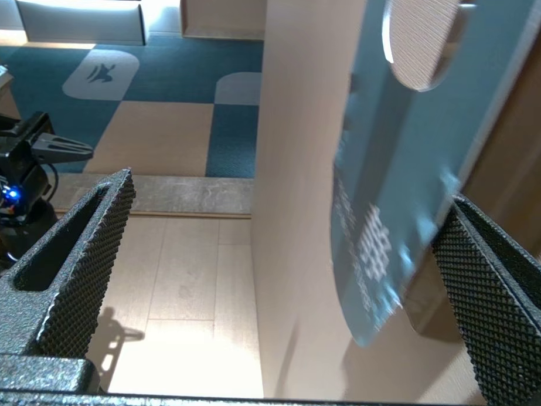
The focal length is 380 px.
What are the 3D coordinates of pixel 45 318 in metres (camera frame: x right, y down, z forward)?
(-0.039, 0.020, 0.062)

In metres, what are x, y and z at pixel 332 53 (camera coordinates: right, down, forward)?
(0.060, -0.149, 0.385)

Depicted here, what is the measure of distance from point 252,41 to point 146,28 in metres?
0.804

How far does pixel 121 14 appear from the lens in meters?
2.527

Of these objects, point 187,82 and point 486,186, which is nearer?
point 486,186

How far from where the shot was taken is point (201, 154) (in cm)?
169.2

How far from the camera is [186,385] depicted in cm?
94.6

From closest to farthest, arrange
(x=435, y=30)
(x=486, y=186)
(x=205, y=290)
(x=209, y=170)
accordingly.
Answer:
(x=486, y=186)
(x=435, y=30)
(x=205, y=290)
(x=209, y=170)

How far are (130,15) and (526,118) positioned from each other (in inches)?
114.92

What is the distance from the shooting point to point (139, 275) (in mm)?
1203

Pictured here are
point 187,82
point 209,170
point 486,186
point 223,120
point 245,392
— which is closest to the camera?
point 486,186

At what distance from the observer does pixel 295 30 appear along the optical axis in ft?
1.856

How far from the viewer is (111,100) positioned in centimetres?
204.7

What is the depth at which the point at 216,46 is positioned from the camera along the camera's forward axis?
2.699m

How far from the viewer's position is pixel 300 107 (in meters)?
0.532

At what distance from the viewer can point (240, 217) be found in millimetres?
1393

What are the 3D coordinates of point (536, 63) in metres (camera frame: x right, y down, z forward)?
(0.071, -0.037, 0.107)

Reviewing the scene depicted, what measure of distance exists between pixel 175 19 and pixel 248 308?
2.442m

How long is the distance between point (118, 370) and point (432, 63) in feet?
3.433

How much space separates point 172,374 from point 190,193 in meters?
0.710

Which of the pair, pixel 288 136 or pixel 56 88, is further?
pixel 56 88

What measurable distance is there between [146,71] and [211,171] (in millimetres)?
1139

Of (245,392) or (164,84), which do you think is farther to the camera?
(164,84)
